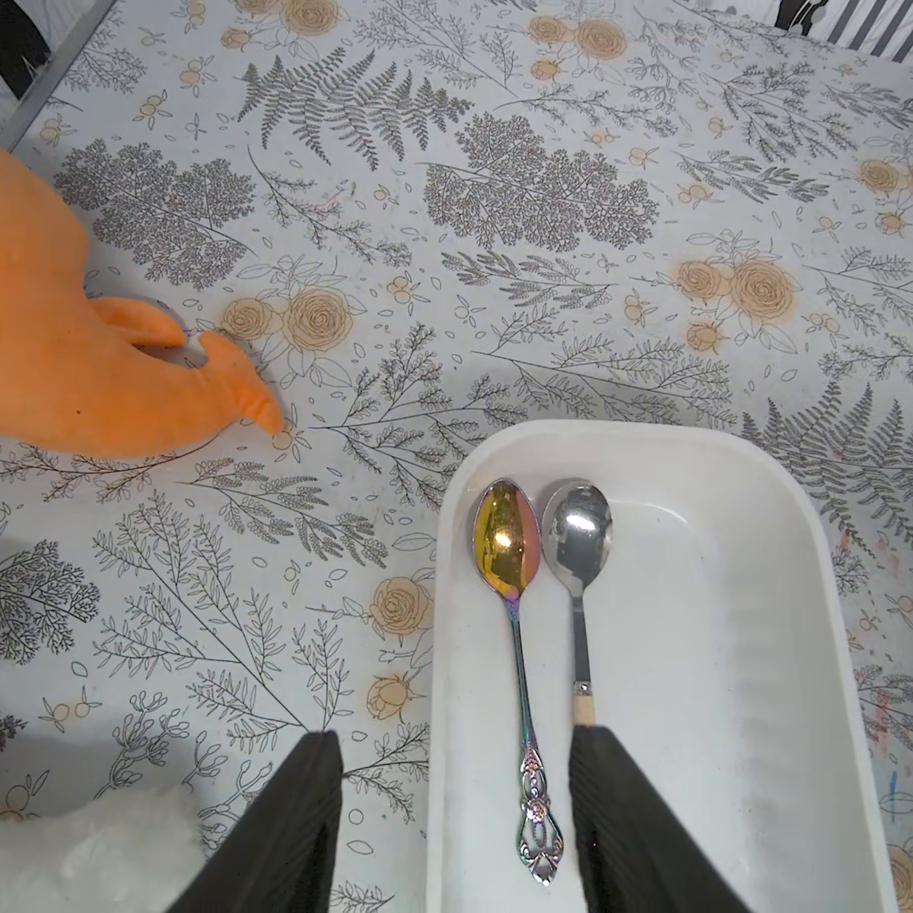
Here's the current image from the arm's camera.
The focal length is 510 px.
**Question:** Would you say the silver spoon located at x=577, y=537 is less than 24 cm from the gripper's fingertips?
**Answer:** Yes

**Question:** The iridescent gold spoon located at x=507, y=544 — depth?
**Answer:** 25.0 cm

**Question:** How far is the white storage box located at x=736, y=672 from the end effector fingertips?
**Answer:** 22.3 cm

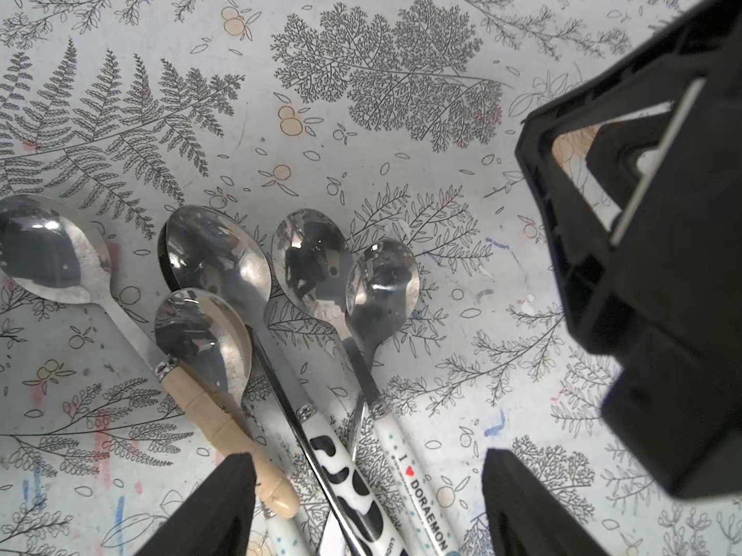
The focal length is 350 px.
**Question:** Would you say the spoons located at x=210, y=272 is less than 20 cm from the gripper's fingertips?
**Answer:** Yes

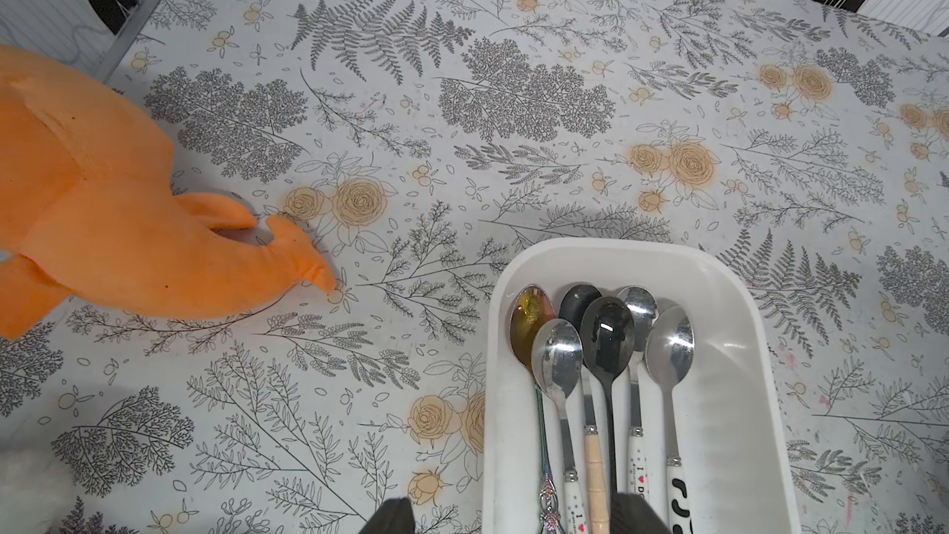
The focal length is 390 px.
**Question:** Would you say the storage box located at x=726, y=422 is less than 30 cm from the gripper's fingertips?
**Answer:** Yes

